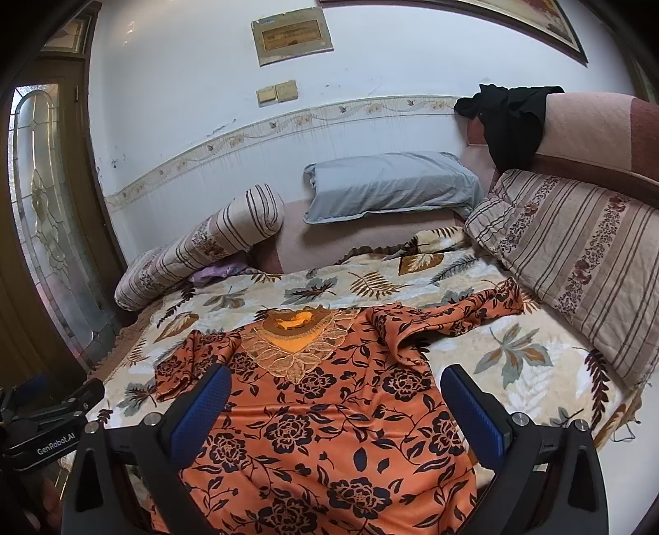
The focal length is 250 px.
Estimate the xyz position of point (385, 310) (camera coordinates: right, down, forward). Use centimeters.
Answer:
(10.4, 4.0, 50.2)

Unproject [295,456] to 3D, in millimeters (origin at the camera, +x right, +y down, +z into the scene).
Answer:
(-53, 226, 287)

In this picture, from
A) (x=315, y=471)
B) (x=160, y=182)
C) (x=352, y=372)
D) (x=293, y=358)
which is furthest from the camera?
(x=160, y=182)

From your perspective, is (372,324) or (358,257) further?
(358,257)

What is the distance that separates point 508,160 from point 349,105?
2.190 ft

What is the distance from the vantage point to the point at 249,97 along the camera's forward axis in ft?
2.649

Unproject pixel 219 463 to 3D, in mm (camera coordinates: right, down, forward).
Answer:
(-169, 256, 280)

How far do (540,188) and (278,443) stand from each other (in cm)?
87.2

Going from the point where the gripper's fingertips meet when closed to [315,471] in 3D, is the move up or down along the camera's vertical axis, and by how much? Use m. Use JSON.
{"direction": "down", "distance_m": 0.199}

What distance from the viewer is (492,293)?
46.8 centimetres

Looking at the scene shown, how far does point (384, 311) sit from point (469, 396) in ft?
1.321

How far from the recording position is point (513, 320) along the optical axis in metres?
0.429

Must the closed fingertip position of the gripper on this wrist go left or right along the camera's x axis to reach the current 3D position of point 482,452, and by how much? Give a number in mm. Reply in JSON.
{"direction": "right", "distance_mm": 53}

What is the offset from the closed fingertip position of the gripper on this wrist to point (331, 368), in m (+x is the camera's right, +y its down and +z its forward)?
(-0.006, 0.105, 0.313)

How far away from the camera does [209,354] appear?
1.541ft

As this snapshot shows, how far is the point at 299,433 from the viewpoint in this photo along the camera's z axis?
1.051ft

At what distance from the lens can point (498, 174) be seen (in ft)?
2.294

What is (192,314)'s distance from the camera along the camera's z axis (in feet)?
2.248

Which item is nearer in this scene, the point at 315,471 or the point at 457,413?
the point at 457,413

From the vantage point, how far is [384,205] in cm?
72.9

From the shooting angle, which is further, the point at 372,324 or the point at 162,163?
the point at 162,163

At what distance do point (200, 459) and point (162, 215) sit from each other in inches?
46.89

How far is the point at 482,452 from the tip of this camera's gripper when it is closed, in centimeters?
8.5

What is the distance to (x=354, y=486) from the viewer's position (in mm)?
242

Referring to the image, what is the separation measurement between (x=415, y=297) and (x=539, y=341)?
30.7 centimetres

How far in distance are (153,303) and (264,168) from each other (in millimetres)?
723

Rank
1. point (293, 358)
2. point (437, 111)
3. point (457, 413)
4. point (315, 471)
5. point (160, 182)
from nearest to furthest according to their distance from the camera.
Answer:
point (457, 413)
point (315, 471)
point (293, 358)
point (437, 111)
point (160, 182)
